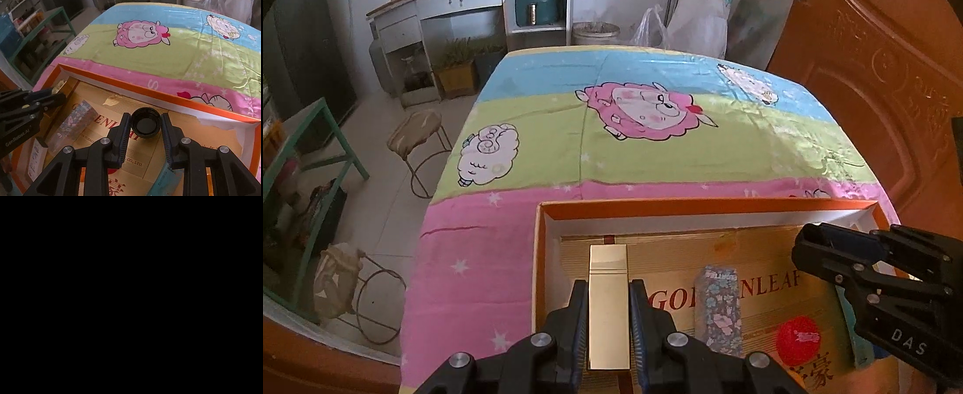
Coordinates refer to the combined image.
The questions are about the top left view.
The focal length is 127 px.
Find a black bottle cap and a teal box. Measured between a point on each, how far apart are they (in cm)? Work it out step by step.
Black bottle cap: pixel (146, 125), depth ≈ 12.4 cm
Teal box: pixel (163, 183), depth ≈ 9.2 cm
Offset in the image plane ≈ 5.5 cm
Depth offset = 12.4 − 9.2 = 3.2 cm
Straight-line distance = √(offset in the image plane² + depth offset²) = √(5.5² + 3.2²) = 6.4 cm
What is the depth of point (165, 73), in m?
0.18
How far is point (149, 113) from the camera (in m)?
0.12
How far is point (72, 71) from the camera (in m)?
0.17
